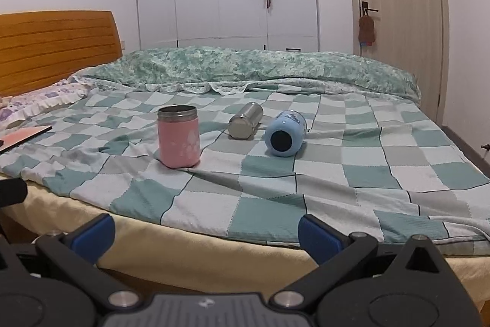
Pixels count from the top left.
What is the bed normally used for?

Sleeping or resting.

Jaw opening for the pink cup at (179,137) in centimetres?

7.8

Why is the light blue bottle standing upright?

It isn't; it's lying on its side.

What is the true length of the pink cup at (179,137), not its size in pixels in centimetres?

12.5

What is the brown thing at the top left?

It is a wooden headboard.

